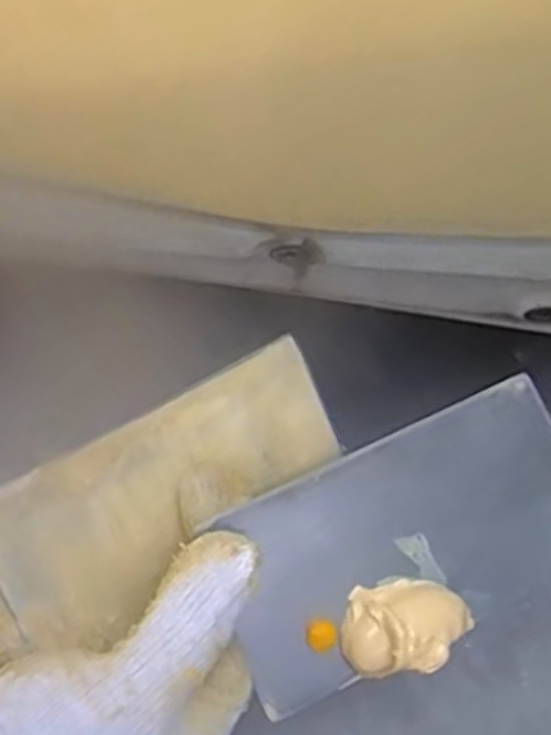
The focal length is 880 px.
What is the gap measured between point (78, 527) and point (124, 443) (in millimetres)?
30

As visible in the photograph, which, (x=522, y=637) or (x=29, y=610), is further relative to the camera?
(x=522, y=637)

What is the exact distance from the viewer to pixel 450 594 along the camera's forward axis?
304mm

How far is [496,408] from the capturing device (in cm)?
31.3

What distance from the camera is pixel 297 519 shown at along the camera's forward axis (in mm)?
286

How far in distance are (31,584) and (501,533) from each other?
167 mm

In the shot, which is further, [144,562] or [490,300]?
[490,300]

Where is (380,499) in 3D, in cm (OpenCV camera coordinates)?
(3.5, 4.5, 30.0)

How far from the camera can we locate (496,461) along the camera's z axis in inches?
12.47

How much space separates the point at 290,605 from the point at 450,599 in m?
0.057

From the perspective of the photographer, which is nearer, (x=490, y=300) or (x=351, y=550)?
(x=351, y=550)

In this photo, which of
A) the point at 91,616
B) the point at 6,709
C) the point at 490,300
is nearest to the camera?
the point at 6,709

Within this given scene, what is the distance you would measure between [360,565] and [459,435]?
56 mm

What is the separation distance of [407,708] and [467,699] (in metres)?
0.048

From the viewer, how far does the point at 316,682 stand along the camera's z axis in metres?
0.291

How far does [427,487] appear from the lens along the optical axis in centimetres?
30.7

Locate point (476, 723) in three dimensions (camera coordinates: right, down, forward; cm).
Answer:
(15.3, 27.2, 66.2)

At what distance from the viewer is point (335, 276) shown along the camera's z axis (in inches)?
15.99

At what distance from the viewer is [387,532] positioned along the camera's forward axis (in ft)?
0.990

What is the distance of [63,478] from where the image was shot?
0.860 ft

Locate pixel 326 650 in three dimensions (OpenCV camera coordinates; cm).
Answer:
(1.7, 9.5, 28.9)

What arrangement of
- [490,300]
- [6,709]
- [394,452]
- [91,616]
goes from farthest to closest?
[490,300] → [394,452] → [91,616] → [6,709]
